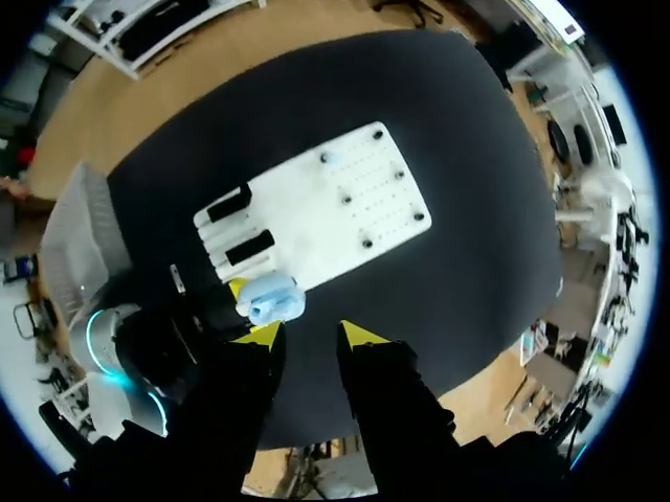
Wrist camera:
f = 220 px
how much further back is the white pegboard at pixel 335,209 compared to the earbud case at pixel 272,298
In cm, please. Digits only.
10.4

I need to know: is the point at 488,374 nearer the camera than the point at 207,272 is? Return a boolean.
False

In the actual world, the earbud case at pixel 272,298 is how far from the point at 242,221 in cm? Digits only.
14.3

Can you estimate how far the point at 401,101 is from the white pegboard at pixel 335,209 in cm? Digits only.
20.2

